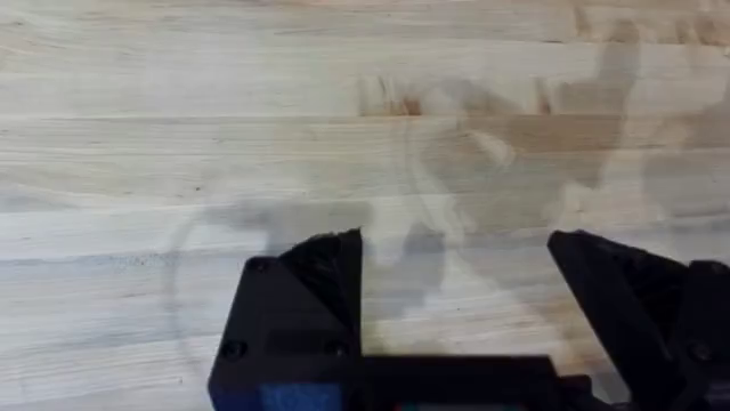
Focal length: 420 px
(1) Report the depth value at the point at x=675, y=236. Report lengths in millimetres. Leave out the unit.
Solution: 535
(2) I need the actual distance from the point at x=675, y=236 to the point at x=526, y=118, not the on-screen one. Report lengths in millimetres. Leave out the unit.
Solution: 254
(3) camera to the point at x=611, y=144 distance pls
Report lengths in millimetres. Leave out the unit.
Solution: 523
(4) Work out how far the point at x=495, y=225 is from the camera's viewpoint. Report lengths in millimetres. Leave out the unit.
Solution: 492
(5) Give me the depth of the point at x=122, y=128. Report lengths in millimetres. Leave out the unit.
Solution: 424
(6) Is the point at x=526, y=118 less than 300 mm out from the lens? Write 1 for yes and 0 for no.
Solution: 0
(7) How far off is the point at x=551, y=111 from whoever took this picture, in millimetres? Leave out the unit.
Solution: 510
